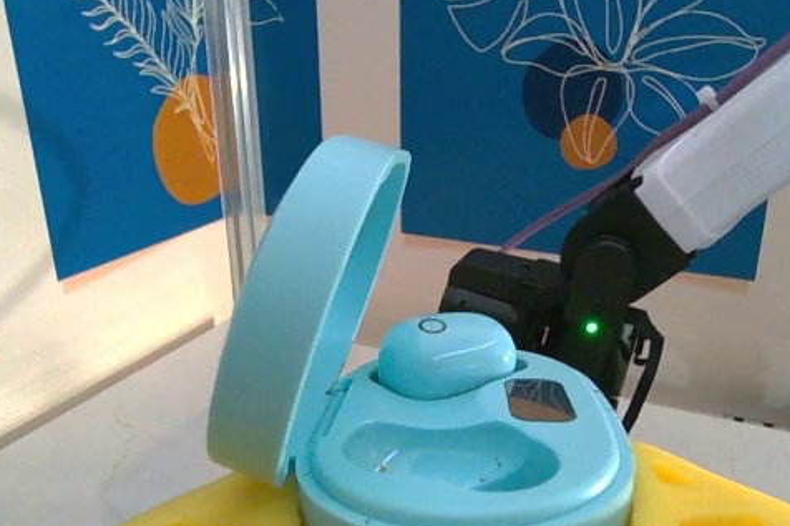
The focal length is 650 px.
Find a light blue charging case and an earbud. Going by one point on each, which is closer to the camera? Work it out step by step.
Light blue charging case: at (467, 513), depth ≈ 6.7 cm
Earbud: at (442, 355), depth ≈ 9.1 cm
Compare the depths: 6.7 < 9.1
Closer: light blue charging case
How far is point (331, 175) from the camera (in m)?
0.080
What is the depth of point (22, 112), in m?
0.607
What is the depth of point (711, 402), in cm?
74.8
